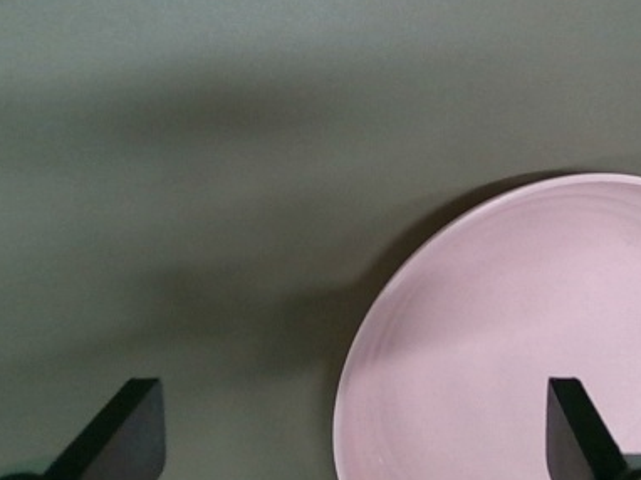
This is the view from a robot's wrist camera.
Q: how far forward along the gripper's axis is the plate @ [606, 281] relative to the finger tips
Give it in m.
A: 0.117m
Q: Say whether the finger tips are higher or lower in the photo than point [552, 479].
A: higher
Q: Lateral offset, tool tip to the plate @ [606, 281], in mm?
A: right by 100mm
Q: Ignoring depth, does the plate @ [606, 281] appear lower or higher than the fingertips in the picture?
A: higher
